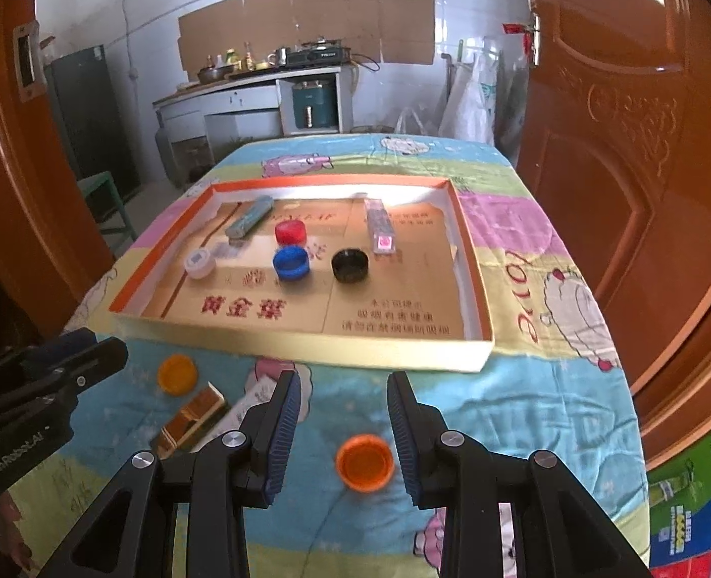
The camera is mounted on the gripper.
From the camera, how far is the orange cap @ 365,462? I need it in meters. 0.147 meters
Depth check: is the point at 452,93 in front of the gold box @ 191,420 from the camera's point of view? no
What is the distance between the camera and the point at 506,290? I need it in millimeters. 246 millimeters
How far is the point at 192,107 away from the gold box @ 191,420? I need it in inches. 76.6 inches
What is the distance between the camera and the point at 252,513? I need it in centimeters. 13.2 centimeters
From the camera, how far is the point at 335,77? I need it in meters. 1.375 meters
